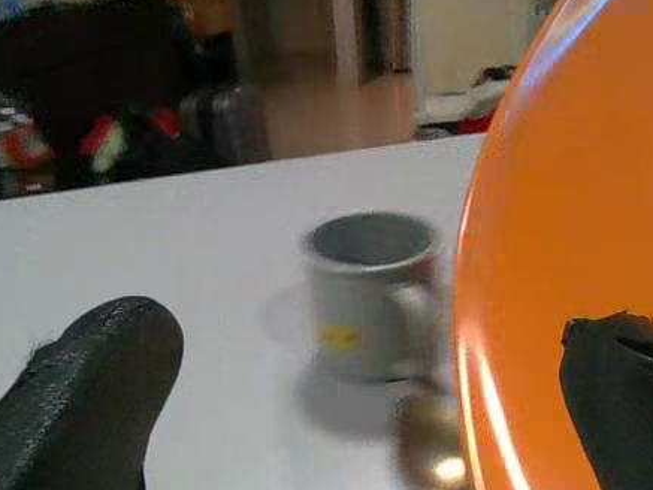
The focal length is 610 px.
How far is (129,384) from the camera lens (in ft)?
0.264

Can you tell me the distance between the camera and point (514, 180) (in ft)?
0.584

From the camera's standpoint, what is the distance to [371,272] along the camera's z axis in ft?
1.025

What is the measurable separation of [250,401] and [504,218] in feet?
0.736

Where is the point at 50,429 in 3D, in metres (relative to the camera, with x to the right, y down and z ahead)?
(-0.029, 0.019, 0.062)

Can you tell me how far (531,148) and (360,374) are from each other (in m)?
0.202

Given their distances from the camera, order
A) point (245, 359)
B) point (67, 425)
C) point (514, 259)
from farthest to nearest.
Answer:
point (245, 359) > point (514, 259) > point (67, 425)

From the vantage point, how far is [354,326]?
33.2 centimetres

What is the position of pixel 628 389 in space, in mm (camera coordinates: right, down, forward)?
(41, 20, 81)

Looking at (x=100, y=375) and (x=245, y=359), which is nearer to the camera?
(x=100, y=375)

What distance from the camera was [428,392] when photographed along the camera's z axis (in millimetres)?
341

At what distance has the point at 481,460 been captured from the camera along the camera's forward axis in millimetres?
149

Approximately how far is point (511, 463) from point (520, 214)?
0.069 metres

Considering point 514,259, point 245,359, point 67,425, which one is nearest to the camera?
point 67,425

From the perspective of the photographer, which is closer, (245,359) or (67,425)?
(67,425)

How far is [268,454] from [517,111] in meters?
0.216

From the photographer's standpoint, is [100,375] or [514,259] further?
[514,259]

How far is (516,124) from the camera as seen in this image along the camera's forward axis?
0.183 metres

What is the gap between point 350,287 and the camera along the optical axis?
0.320 meters

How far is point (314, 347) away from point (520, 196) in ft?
0.773

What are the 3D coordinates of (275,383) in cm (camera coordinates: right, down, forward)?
(-3.0, 8.4, 36.3)

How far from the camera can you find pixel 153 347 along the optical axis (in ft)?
0.298
